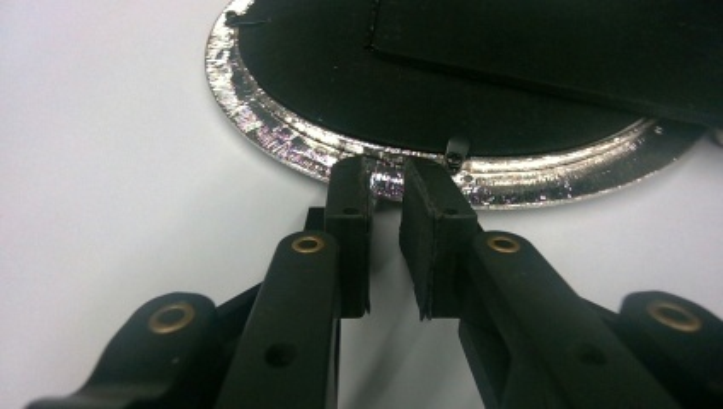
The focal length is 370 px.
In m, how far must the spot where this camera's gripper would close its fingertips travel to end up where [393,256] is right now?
0.021

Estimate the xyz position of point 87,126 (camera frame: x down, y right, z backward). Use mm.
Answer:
(-32, -112, -150)

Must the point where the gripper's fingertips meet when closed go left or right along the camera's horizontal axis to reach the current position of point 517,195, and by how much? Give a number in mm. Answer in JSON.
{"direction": "right", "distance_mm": 40}

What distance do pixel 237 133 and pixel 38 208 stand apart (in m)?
0.075

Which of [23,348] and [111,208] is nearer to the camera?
[23,348]

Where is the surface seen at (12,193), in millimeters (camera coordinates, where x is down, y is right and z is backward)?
(-4, -129, -135)

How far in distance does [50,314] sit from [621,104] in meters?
0.201

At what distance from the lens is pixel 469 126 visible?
116 mm

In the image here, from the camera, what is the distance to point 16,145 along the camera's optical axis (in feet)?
0.479

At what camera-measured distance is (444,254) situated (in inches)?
3.04

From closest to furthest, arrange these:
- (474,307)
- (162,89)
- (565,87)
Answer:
(474,307) → (565,87) → (162,89)

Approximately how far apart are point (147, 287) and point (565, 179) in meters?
0.134

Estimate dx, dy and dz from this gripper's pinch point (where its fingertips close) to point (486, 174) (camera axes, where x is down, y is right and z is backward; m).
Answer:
(-0.004, 0.032, 0.000)

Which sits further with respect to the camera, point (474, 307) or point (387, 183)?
point (387, 183)

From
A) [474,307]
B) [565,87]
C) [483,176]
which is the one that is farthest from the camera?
[565,87]

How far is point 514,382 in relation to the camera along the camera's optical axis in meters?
0.054

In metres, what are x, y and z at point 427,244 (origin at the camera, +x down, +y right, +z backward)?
(0.009, 0.014, -0.080)

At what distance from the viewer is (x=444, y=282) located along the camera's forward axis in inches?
3.08

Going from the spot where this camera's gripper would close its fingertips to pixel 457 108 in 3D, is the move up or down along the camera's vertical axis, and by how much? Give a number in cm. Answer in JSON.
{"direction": "up", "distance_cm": 2.7}

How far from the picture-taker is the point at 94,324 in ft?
0.372

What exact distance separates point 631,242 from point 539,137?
1.92 inches

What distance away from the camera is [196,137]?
0.147 m

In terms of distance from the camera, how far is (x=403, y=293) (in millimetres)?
115

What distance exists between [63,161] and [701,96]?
23.8cm

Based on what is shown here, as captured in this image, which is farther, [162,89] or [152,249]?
[162,89]

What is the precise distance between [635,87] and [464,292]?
0.113 meters

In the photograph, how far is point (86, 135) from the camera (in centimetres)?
14.8
